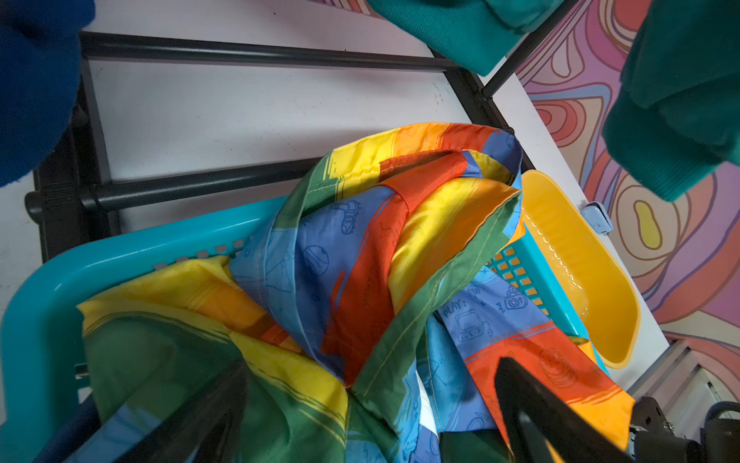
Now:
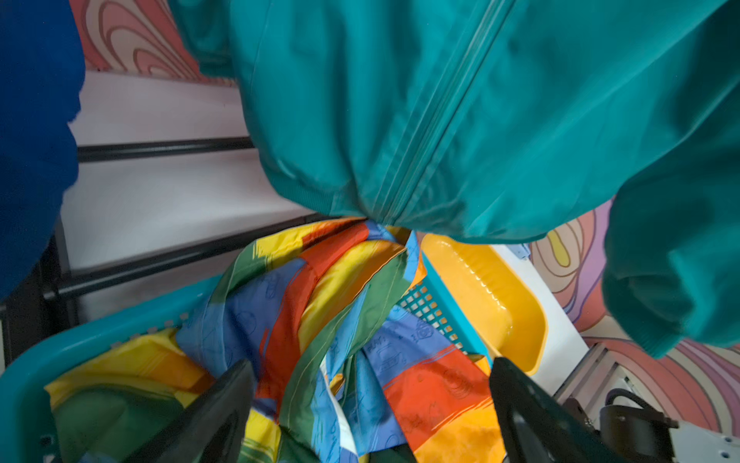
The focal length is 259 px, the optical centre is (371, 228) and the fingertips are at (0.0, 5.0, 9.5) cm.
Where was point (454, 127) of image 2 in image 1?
out of view
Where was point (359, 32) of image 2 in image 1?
out of view
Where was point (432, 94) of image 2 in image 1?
out of view
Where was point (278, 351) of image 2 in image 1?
[357, 301]
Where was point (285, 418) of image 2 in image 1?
[363, 385]
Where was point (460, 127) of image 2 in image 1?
out of view
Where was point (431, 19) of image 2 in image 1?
out of view
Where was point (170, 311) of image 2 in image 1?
[223, 235]
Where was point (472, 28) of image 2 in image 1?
out of view
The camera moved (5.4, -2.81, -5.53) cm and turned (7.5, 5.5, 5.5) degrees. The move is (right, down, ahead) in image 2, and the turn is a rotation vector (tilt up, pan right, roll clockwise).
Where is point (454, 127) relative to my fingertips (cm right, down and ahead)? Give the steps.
In image 1: out of view, so can't triangulate
Depth ≈ 15.3 cm
Right of the camera ≈ 4.9 cm
Down from the camera ≈ -5.6 cm
From the fingertips = (right, down, depth) - fingertips = (4.9, -5.6, 15.3) - (0.0, 5.0, 9.5) = (4.9, -10.6, 5.8) cm
Is that point where the fingertips would close? no
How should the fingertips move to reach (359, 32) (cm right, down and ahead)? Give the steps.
In image 1: out of view, so can't triangulate
Depth ≈ 13.4 cm
Right of the camera ≈ -0.6 cm
Down from the camera ≈ -9.5 cm
From the fingertips = (right, down, depth) - fingertips = (-0.6, -9.5, 13.4) - (0.0, 5.0, 9.5) = (-0.6, -14.5, 3.9) cm
Is that point where the fingertips would close? no
